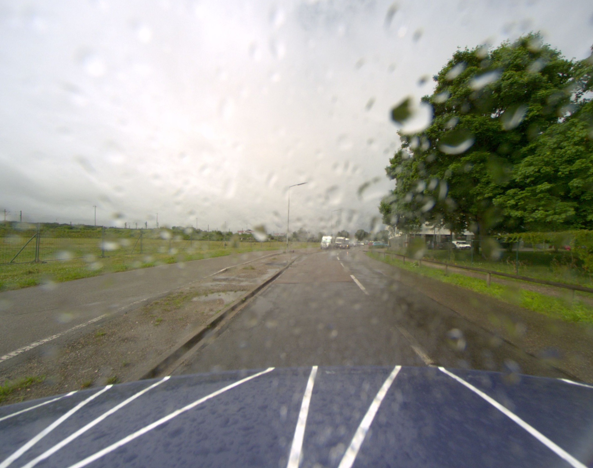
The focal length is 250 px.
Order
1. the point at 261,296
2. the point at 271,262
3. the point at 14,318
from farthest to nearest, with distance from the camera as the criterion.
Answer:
the point at 271,262 → the point at 261,296 → the point at 14,318

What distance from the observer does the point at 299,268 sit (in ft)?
51.8

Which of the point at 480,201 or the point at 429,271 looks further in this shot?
the point at 480,201

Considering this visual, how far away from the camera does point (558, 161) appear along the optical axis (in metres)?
9.81

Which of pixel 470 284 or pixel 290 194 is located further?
pixel 290 194

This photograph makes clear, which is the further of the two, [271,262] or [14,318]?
[271,262]

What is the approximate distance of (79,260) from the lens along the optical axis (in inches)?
611

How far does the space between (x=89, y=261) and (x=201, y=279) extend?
30.2 feet

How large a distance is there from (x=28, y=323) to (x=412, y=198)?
897 inches

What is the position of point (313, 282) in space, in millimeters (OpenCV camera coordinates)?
(727, 1948, 9653)

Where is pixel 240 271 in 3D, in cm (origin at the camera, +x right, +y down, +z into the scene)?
(-283, 195, 1289)

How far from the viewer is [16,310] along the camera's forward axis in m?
5.54

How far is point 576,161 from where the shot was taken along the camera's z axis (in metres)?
10.8

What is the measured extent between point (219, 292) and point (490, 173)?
1490 cm

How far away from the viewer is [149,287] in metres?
8.22

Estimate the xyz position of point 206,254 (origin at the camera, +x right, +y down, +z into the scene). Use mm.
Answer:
(-7550, 1796, 21622)

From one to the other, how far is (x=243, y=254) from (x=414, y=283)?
17.0 m

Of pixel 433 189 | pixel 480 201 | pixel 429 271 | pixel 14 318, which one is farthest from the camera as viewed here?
pixel 433 189

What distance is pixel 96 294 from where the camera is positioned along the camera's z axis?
7033mm

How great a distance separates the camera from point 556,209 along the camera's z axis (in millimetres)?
9388

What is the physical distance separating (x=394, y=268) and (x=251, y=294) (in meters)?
9.87

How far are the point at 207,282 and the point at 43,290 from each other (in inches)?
168

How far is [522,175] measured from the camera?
1099 cm
